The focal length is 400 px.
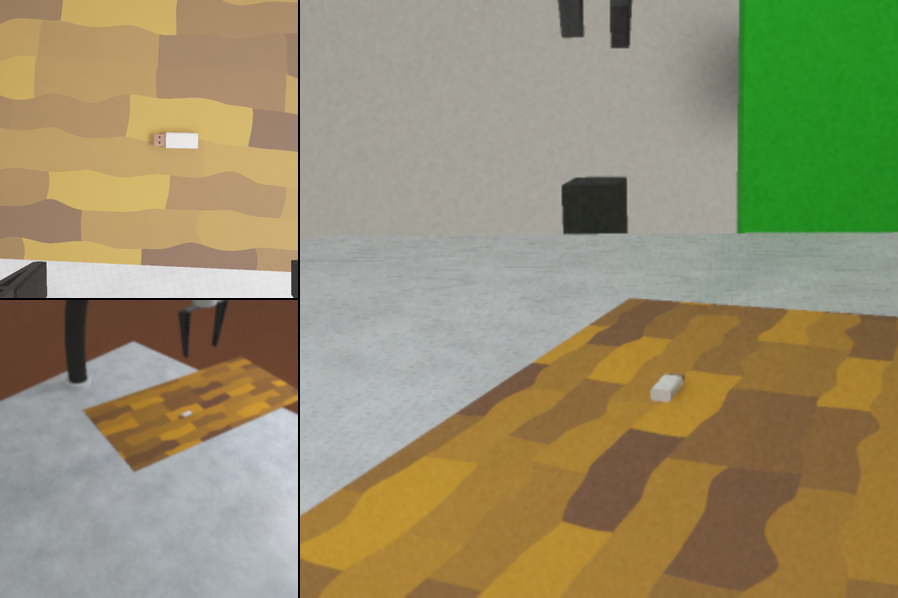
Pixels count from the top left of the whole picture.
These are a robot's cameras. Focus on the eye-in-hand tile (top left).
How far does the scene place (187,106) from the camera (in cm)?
39.8

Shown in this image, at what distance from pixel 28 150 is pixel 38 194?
0.150ft

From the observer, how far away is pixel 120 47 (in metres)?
0.399

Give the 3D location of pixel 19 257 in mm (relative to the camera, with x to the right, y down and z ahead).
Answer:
(-131, 110, 407)

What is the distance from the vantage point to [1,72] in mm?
402

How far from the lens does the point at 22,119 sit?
403 millimetres

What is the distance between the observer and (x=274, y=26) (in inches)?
15.51

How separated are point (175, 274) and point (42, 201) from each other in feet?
0.508

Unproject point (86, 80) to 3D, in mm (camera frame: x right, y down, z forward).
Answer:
(-63, -69, 400)

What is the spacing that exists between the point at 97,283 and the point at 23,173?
0.136 m

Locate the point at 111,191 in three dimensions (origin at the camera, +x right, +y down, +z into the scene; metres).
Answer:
(-0.038, 0.043, 0.403)

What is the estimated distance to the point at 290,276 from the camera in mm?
401

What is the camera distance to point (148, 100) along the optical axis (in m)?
0.399

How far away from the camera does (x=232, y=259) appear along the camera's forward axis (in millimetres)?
401

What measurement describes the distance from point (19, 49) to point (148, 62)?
5.15 inches

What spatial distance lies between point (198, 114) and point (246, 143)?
0.057 metres

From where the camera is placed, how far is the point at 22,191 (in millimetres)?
405

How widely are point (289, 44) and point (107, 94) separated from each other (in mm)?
188
